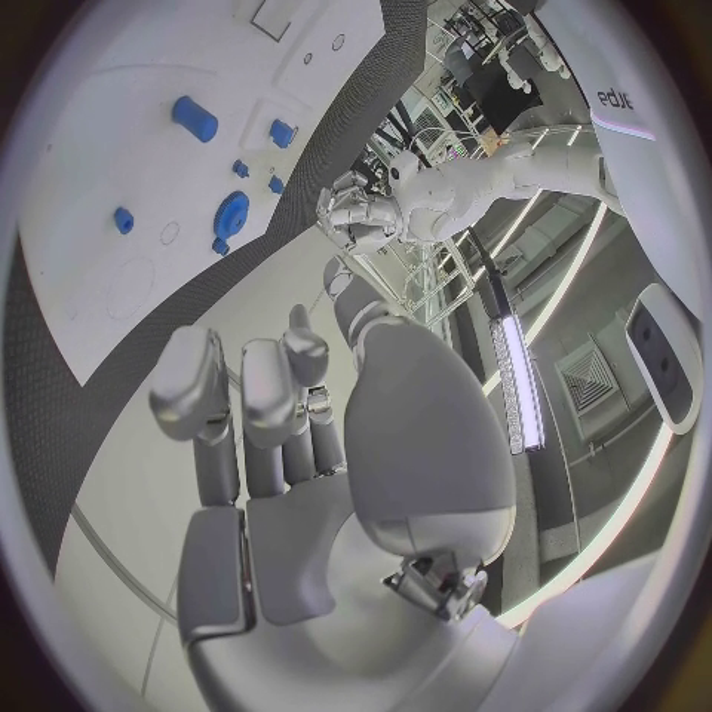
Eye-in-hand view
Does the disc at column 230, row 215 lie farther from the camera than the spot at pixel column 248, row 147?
yes
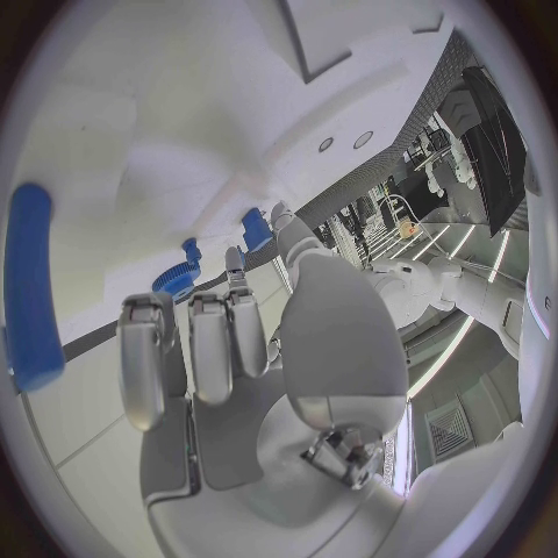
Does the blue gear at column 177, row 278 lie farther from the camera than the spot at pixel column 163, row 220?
yes
